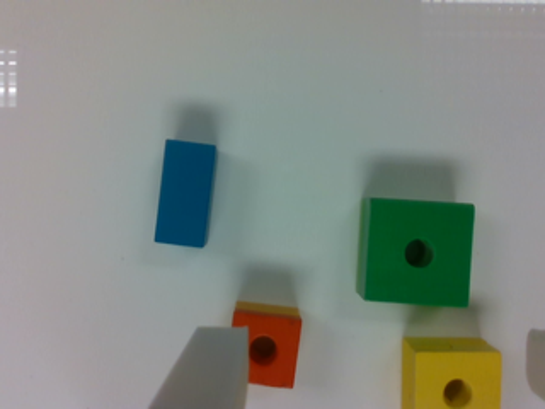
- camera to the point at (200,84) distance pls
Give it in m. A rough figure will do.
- Estimated at 0.32m.
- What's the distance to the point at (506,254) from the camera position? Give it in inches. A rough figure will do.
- Estimated at 13in.
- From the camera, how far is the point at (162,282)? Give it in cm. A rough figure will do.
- I'd estimate 32cm.
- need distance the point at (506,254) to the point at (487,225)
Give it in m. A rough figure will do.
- I'd say 0.02m.
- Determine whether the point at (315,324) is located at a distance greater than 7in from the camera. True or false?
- True
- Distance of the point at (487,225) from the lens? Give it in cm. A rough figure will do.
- The camera is 33cm from the point at (487,225).
